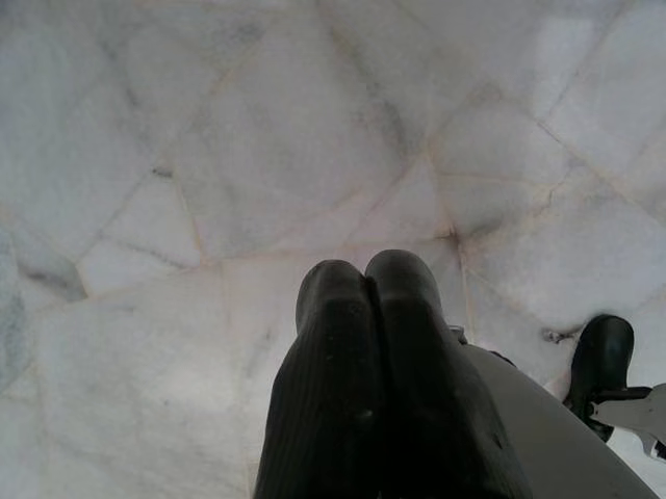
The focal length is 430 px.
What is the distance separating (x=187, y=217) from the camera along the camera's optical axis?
2.172 ft

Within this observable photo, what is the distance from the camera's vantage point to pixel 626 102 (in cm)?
63.8

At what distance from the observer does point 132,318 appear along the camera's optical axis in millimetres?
669

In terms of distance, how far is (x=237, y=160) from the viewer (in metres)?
0.66

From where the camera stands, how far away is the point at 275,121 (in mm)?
656

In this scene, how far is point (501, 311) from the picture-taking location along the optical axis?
63.7cm

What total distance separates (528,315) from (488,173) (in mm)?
225

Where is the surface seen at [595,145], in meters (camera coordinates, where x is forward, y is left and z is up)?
(0.637, -0.397, 0.162)

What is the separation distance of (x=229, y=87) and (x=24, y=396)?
23.78 inches

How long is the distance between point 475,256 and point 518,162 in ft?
0.52

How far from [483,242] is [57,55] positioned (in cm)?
73.9

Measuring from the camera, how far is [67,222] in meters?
0.67

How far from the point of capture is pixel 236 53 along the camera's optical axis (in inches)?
25.96

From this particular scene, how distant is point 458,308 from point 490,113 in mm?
302

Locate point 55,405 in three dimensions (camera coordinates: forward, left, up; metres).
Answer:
(0.686, 0.457, -0.253)

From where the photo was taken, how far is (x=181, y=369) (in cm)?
66.5

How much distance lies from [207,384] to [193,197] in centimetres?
29.6

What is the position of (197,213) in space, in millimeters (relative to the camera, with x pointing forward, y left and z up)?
(661, 217, 59)
